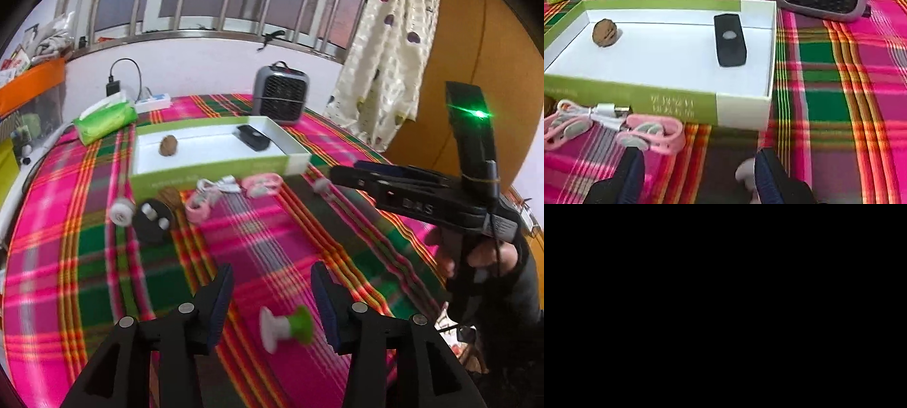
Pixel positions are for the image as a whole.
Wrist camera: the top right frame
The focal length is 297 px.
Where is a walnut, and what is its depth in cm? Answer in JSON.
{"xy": [606, 33], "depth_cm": 31.0}
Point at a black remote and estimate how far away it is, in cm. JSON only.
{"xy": [730, 46], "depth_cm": 26.5}
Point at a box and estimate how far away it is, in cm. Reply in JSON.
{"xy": [622, 92], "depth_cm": 22.4}
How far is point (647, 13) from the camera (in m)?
0.343
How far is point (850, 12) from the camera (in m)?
0.302
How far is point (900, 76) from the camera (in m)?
0.245
